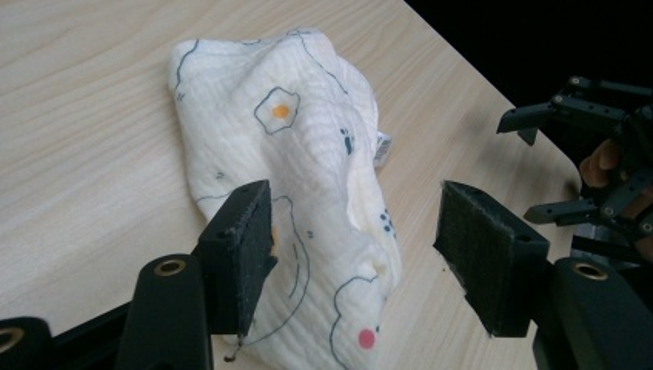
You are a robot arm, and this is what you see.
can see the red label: no
